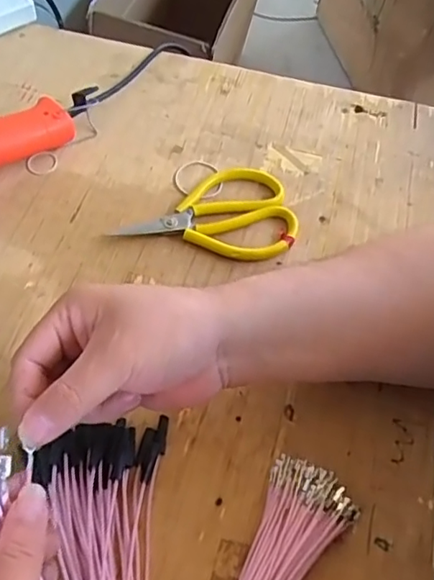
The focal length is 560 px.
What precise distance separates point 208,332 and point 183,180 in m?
0.243

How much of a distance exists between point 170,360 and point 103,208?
0.228 meters

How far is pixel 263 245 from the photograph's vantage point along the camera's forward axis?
1.627 feet

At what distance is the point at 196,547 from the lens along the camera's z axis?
0.367 metres

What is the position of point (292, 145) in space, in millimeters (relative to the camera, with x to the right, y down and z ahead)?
(75, -144, 557)

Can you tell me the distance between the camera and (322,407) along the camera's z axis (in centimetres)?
42.2

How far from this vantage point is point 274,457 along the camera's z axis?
15.72 inches

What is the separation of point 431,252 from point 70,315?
0.807 ft

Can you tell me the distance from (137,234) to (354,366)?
206 millimetres

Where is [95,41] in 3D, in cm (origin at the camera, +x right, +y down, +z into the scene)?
(-13.9, -28.4, 61.1)

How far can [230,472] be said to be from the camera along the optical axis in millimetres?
393

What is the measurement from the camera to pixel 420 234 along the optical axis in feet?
1.351

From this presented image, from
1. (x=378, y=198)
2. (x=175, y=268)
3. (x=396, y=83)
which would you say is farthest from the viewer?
(x=396, y=83)

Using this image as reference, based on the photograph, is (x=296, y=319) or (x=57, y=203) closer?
(x=296, y=319)

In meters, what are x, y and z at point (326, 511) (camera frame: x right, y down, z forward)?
(0.065, 0.132, 0.359)

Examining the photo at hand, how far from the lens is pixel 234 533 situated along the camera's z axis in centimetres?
37.3

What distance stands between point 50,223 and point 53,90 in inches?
7.05

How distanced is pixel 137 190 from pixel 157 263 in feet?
0.258

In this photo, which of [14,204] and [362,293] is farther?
[14,204]

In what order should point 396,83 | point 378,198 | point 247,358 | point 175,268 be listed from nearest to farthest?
point 247,358 → point 175,268 → point 378,198 → point 396,83

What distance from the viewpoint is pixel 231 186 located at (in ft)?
1.720

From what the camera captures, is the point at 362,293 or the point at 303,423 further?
the point at 303,423

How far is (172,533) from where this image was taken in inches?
14.52
